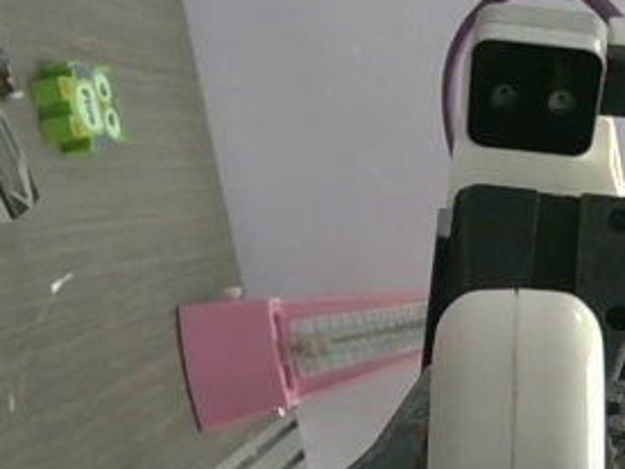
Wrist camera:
Given pixel x=544, y=261 and pixel x=103, y=311, the farther one from the lens is pixel x=103, y=311.
The depth at pixel x=435, y=128 is 34.1 inches.
The range from the camera to pixel x=469, y=171 is 12.3 inches.
The Euclidean distance from pixel x=435, y=128 to pixel x=21, y=12 measures 14.2 inches.
Of pixel x=213, y=191 and pixel x=617, y=39, the shallower in depth is pixel x=617, y=39.
